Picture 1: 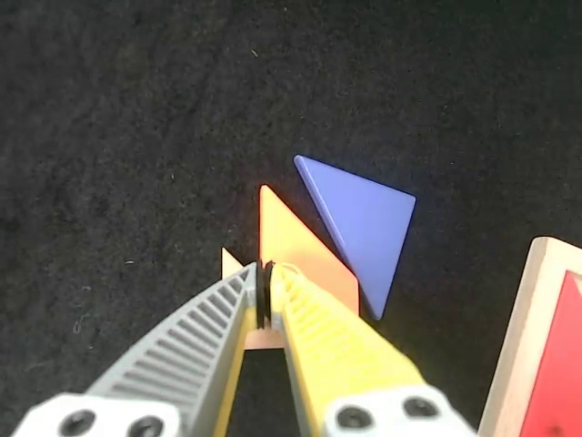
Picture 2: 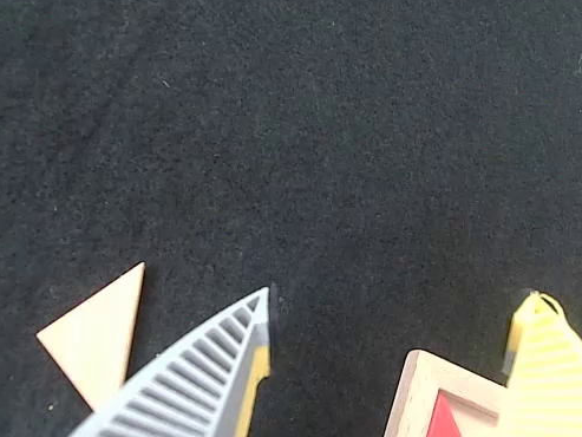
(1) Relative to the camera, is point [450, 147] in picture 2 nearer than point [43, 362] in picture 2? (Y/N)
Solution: N
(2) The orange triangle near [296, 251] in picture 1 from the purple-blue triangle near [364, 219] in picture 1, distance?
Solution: Roughly 28 millimeters in a straight line.
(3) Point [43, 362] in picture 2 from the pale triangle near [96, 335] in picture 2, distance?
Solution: Estimated: 16 millimeters.
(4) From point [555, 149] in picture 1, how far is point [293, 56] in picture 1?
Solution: Looks like 115 millimeters.
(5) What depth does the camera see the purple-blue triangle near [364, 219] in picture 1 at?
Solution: I'd estimate 151 millimeters.
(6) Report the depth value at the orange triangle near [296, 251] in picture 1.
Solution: It's roughly 146 millimeters from the lens.
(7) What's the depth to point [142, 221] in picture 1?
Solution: About 149 millimeters.
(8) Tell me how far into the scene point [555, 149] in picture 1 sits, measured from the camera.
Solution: 173 millimeters, roughly.
